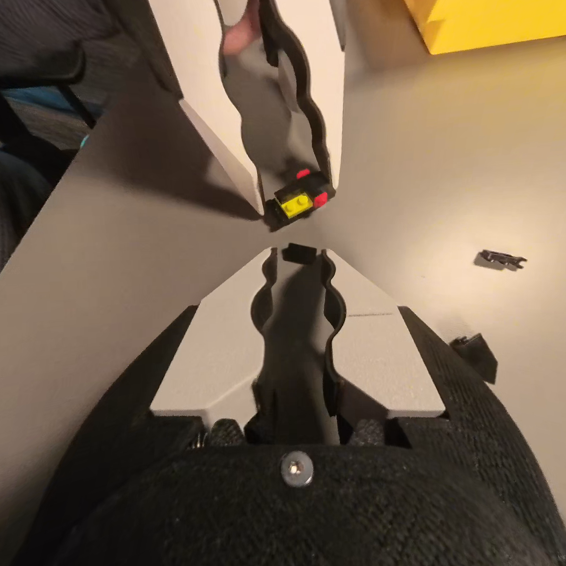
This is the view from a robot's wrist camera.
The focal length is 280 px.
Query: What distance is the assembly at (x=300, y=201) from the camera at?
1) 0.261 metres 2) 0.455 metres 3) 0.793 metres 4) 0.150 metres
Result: 4) 0.150 metres
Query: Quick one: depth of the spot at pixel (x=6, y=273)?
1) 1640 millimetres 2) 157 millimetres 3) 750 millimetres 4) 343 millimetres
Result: 2) 157 millimetres
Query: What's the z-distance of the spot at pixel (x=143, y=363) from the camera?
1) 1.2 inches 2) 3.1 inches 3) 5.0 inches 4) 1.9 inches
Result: 2) 3.1 inches
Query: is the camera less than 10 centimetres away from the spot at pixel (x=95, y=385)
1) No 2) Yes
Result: 1) No
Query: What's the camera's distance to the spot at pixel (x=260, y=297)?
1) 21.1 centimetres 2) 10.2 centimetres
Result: 2) 10.2 centimetres
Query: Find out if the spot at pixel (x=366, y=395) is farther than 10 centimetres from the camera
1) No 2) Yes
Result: 1) No
